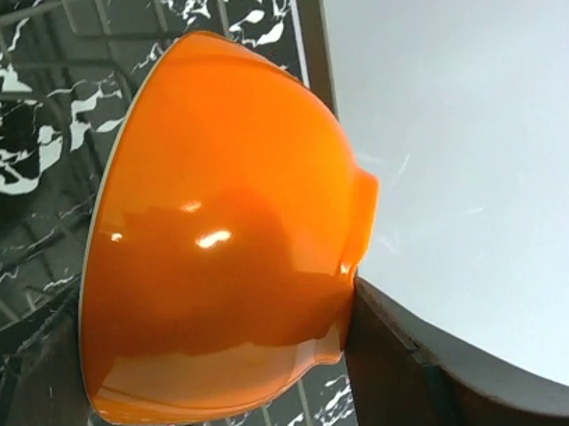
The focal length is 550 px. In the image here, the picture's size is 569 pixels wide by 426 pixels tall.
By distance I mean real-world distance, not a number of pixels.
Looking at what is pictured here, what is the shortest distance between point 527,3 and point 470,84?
0.050 meters

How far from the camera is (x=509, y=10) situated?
11.10 inches

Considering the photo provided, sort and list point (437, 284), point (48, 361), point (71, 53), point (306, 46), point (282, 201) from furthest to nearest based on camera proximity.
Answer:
point (437, 284), point (306, 46), point (71, 53), point (282, 201), point (48, 361)

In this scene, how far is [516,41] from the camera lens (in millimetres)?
287

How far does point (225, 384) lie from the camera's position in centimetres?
11.9

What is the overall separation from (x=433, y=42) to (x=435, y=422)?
0.269 m

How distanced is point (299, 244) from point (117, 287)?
0.039 m

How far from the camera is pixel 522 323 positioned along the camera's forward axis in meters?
0.376

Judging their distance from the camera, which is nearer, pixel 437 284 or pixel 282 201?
pixel 282 201

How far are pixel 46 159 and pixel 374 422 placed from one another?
18.5 centimetres

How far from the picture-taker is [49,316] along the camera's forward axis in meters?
0.106

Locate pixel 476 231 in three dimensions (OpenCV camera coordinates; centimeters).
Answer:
(12.1, 1.2, 36.0)

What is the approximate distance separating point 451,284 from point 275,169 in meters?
0.308

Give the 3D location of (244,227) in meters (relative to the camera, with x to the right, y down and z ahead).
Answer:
(-0.008, 0.003, 0.110)

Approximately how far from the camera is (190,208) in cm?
10.6

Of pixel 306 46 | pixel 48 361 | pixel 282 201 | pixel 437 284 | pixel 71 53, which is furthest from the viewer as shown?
pixel 437 284

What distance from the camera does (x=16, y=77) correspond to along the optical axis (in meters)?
0.216

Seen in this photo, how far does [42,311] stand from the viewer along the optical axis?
110 mm

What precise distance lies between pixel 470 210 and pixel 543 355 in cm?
11.4

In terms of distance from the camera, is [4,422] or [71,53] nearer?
[4,422]

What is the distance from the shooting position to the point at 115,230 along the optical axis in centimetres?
10.2

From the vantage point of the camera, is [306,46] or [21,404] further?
[306,46]

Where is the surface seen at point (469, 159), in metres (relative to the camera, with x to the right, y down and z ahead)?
(0.109, -0.032, 0.336)
